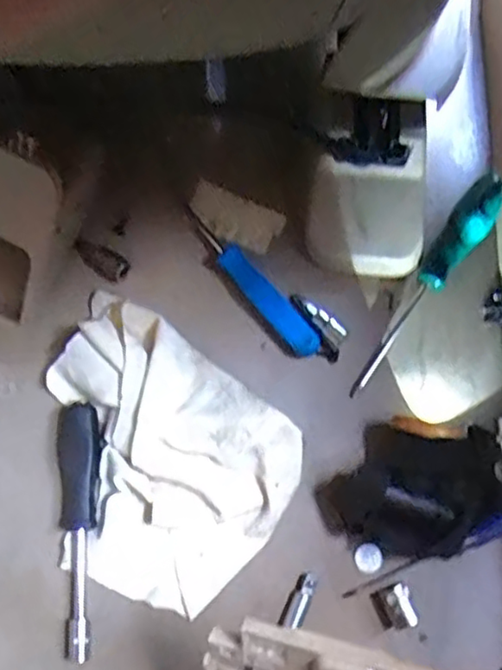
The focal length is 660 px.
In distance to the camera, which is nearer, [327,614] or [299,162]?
[327,614]

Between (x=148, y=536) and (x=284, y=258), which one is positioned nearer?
(x=148, y=536)

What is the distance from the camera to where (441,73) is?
1.385 ft

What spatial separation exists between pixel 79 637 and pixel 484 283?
14.57 inches

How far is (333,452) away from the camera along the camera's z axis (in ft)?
1.50

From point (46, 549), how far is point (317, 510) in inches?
7.39

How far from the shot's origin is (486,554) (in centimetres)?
43.1

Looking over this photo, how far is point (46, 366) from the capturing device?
0.47m

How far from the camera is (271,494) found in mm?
430

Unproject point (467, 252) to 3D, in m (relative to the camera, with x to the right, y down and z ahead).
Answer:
(0.158, -0.061, 0.480)

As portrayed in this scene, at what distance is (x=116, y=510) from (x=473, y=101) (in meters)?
0.41

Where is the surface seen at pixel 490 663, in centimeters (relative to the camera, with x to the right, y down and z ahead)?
(15.4, 21.1, 41.7)

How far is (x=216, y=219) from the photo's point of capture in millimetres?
496

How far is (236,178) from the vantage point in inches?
23.77

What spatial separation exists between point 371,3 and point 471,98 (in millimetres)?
238

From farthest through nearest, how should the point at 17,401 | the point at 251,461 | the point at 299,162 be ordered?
the point at 299,162 > the point at 17,401 > the point at 251,461

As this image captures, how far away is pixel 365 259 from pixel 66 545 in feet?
0.94

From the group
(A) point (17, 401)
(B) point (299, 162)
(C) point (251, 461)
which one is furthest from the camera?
(B) point (299, 162)

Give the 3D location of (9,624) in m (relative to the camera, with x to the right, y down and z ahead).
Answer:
(-0.161, 0.193, 0.433)

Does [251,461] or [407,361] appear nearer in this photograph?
[251,461]

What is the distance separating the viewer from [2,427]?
466 mm

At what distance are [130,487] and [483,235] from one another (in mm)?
308

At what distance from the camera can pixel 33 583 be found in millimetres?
442
